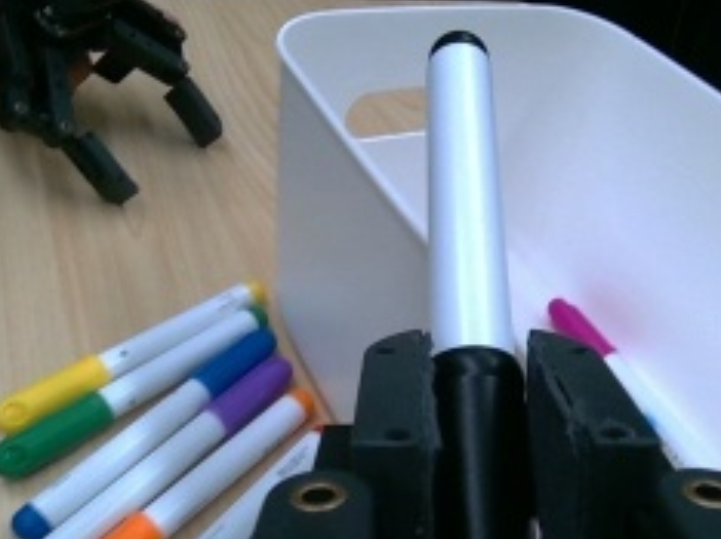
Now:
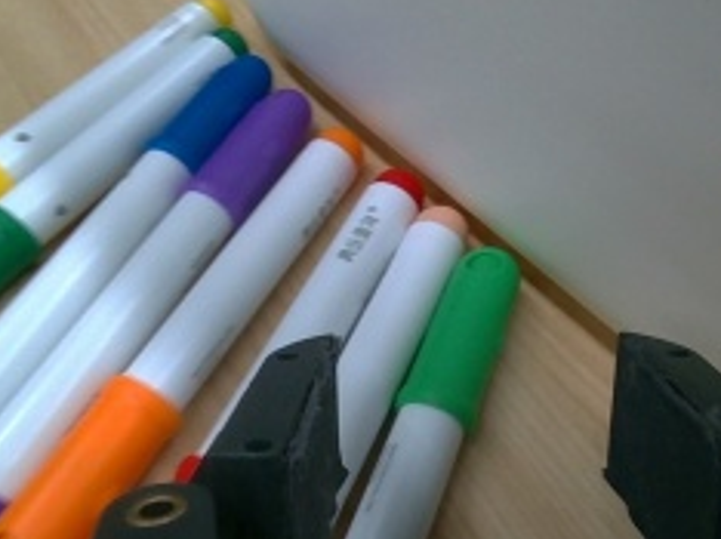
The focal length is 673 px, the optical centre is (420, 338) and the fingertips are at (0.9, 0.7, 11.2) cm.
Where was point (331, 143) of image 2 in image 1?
[295, 400]
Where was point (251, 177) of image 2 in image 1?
[244, 409]
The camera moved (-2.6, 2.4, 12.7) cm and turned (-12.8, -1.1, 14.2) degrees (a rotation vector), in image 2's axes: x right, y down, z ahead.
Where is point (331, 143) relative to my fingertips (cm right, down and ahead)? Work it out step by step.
Match in image 1: (295, 400)
Lens distortion: small
With the camera's turn undone = (295, 400) rotated by (12.8, 1.1, -14.2) degrees = (309, 278)
Parallax in y = 278 − 143 = 135 px
Pixels from centre = 278 − 338 = -60 px
Depth = (focal length × move down − pixels from centre × move ahead) ÷ parallax = (673 × 2.4 − (-60) × 12.7) ÷ 135 = (1615.2 − (-762)) ÷ 135 = 2377.2 ÷ 135 = 17.6 cm
Right of the camera = (x − centre x) × depth ÷ focal length = (331 − 420) × 17.6 ÷ 673 = -2.3 cm
Down from the camera = (y − centre y) × depth ÷ focal length = (143 − 338) × 17.6 ÷ 673 = -5.1 cm
Offset = (right, down, depth) − fingertips = (-2.3, -5.1, 17.6) − (0.9, 0.7, 11.2) = (-3.2, -5.8, 6.4) cm
Between the fingers? no
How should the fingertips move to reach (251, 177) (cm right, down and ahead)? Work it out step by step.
Match in image 1: (244, 409)
Lens distortion: small
With the camera's turn undone = (244, 409) rotated by (12.8, 1.1, -14.2) degrees = (263, 299)
Parallax in y = 299 − 177 = 122 px
Pixels from centre = 299 − 338 = -39 px
Depth = (focal length × move down − pixels from centre × move ahead) ÷ parallax = (673 × 2.4 − (-39) × 12.7) ÷ 122 = (1615.2 − (-495.3)) ÷ 122 = 2110.5 ÷ 122 = 17.3 cm
Right of the camera = (x − centre x) × depth ÷ focal length = (251 − 420) × 17.3 ÷ 673 = -4.3 cm
Down from the camera = (y − centre y) × depth ÷ focal length = (177 − 338) × 17.3 ÷ 673 = -4.1 cm
Offset = (right, down, depth) − fingertips = (-4.3, -4.1, 17.3) − (0.9, 0.7, 11.2) = (-5.2, -4.8, 6.1) cm
Between the fingers? no
